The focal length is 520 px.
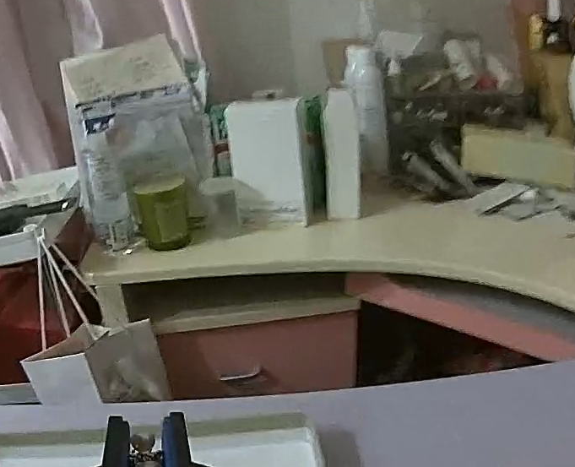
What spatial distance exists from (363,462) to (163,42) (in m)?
0.74

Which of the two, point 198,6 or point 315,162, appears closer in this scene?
point 315,162

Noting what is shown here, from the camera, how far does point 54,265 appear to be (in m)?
0.65

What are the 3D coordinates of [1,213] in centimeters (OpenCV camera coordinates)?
(-45.3, -4.2, 74.6)

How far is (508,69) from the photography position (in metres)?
0.99

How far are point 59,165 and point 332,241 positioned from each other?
0.59 meters

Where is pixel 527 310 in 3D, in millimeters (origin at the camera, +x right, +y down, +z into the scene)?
(329, 89, 646)

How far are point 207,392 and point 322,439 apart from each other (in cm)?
46.1

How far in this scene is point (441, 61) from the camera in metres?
0.96

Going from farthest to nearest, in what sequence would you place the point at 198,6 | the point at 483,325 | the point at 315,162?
1. the point at 198,6
2. the point at 315,162
3. the point at 483,325

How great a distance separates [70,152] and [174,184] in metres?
0.39

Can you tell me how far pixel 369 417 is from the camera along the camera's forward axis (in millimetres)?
403

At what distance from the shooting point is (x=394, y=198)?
0.88m

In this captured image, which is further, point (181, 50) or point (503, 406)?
point (181, 50)

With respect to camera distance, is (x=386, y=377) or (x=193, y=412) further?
(x=386, y=377)

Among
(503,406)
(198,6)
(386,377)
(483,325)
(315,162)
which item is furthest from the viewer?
(386,377)

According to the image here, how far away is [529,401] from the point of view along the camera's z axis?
15.80 inches

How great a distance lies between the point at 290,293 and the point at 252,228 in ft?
0.38

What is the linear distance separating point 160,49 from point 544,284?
68.6cm

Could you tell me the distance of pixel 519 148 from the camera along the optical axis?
845 mm

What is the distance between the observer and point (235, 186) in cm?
79.1

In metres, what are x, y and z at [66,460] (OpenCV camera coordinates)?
(-0.172, 0.183, 0.363)

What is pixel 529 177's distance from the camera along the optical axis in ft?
2.80
